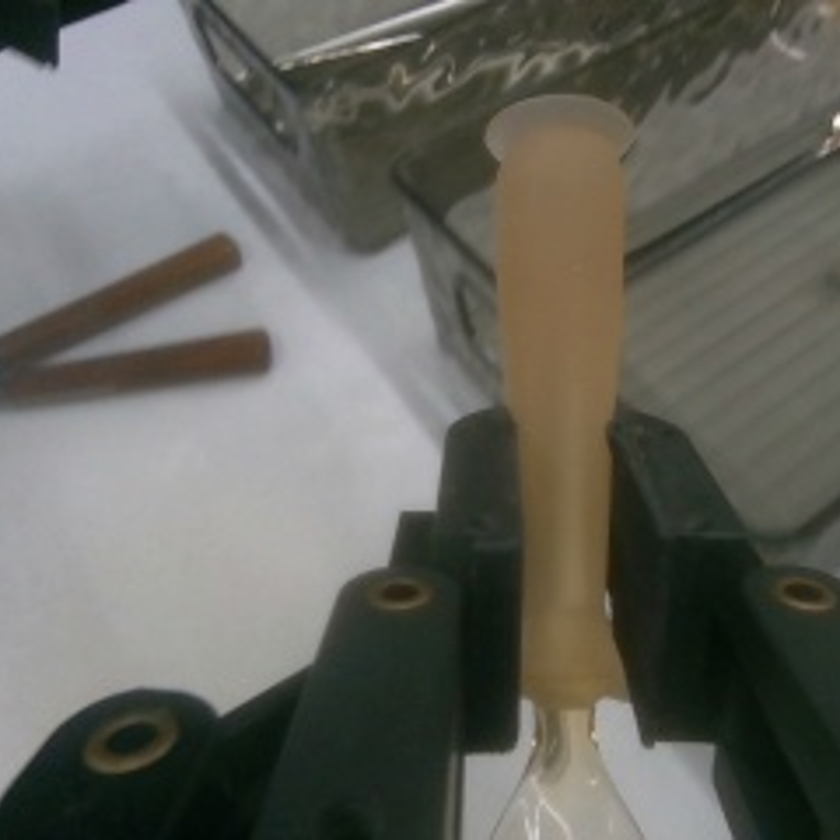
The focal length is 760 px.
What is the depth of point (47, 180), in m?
0.354
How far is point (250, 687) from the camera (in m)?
0.216
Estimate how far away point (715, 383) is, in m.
0.254
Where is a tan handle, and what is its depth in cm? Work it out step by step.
Pixel: (208, 260)
Opposite edges: (2, 356), (237, 246)
Size in the image = sqrt((237 - 2)^2 + (356 - 246)^2) = 259 px
Real size ≈ 9.6 cm
Depth = focal length * real size / size in the image = 760 * 9.6 / 259 = 28.2 cm
